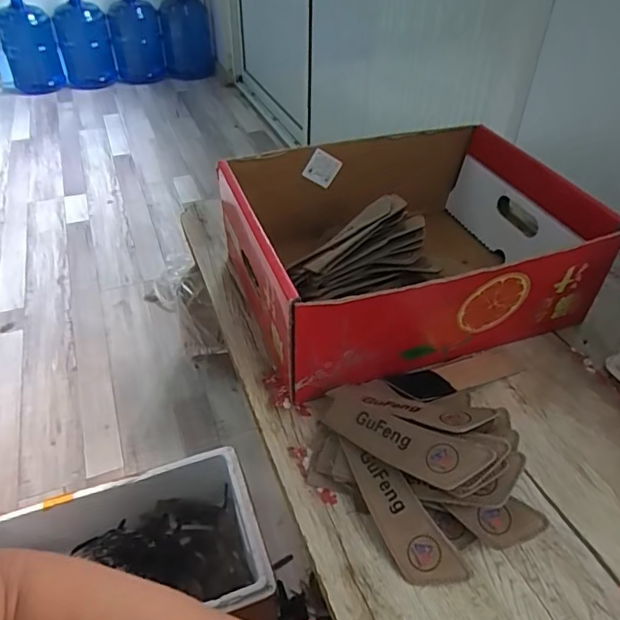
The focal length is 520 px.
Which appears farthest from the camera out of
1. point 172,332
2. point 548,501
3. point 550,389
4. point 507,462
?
point 172,332

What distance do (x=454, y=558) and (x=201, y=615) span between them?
0.729ft

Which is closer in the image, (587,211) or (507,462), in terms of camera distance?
(507,462)

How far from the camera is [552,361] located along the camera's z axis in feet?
1.981

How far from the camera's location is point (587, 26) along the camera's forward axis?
845mm

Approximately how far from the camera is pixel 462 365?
590 millimetres

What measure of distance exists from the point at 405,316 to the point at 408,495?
0.163 metres

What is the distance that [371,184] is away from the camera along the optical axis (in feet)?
2.538

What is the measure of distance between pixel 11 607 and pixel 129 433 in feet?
3.196

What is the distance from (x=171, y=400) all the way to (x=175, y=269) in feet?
1.944

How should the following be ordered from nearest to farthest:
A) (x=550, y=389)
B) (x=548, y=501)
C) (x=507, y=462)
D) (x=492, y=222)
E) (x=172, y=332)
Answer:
(x=507, y=462), (x=548, y=501), (x=550, y=389), (x=492, y=222), (x=172, y=332)

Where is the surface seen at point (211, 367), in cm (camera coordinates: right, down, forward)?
(-25.6, 14.9, 136.2)

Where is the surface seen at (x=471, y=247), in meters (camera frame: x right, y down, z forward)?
(0.240, -0.094, 0.780)

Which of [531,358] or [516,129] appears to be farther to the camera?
[516,129]

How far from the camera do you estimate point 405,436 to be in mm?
450

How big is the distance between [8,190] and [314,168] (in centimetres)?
221.6

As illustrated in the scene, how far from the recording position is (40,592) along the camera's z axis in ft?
0.915

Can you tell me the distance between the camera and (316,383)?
20.98 inches

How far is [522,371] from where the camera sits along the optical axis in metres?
0.588

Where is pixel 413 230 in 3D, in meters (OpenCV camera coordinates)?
(0.124, -0.095, 0.623)

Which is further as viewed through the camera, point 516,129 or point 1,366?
point 1,366

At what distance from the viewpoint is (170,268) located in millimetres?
1760

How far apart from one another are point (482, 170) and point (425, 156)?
8.6cm
